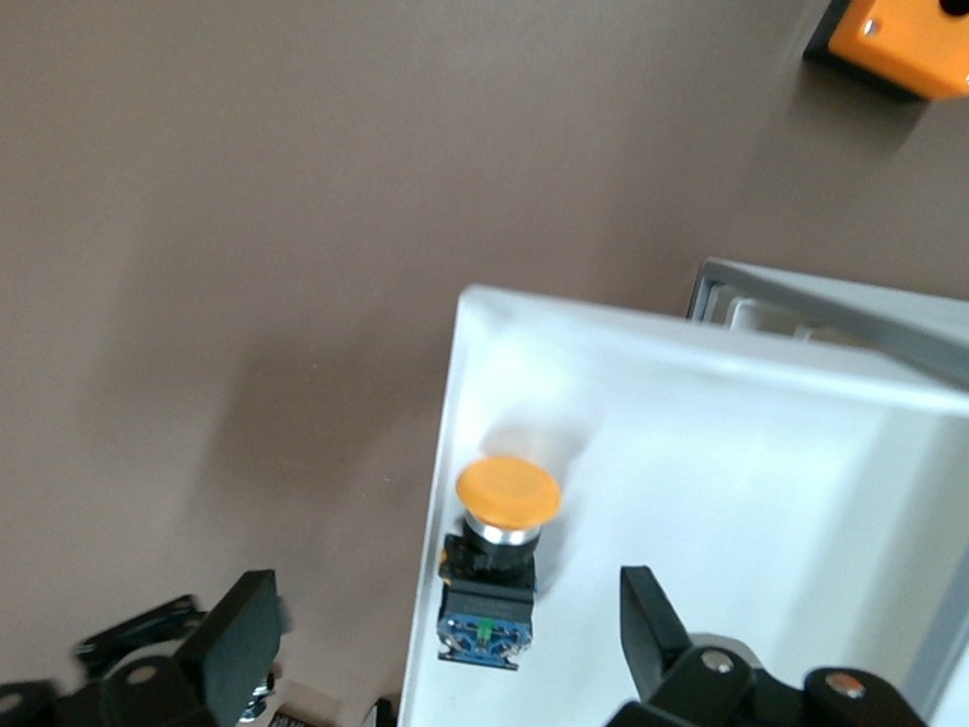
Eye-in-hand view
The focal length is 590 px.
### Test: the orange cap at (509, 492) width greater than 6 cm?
no

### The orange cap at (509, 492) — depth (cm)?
about 20.5 cm

